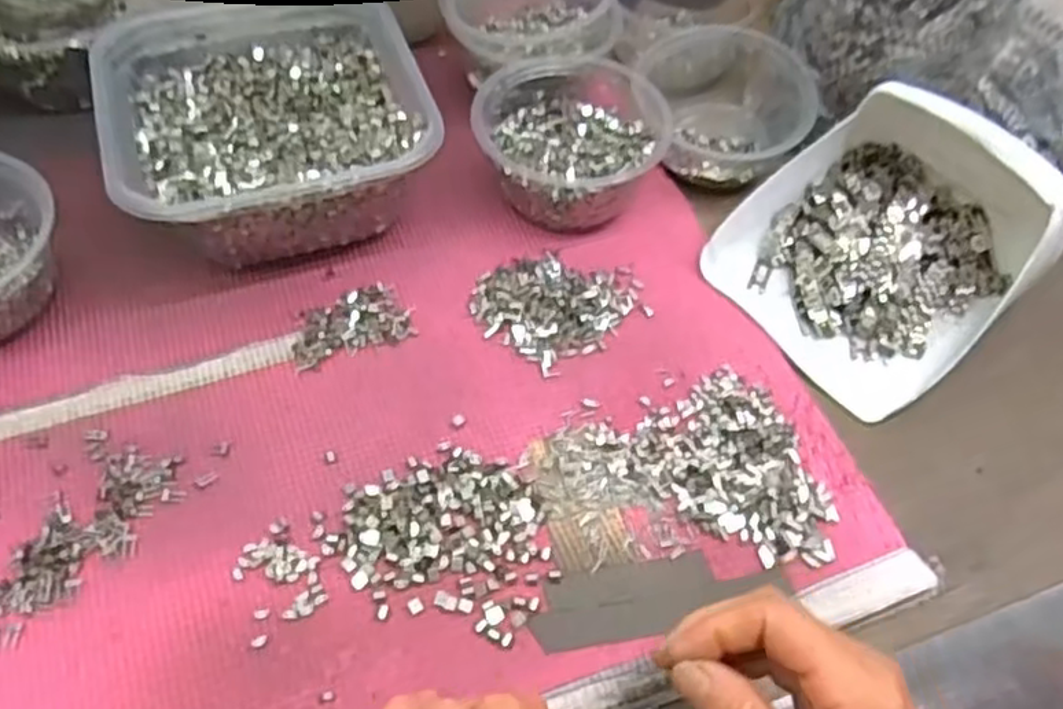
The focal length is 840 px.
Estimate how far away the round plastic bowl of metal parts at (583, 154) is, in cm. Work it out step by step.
Edge pixels: (471, 128), (673, 128)
Physical span ≈ 12.6 cm
Apparent span = 673 - 471 = 202 px
Depth = focal length * physical span / apparent span = 840 * 12.6 / 202 = 52.4 cm
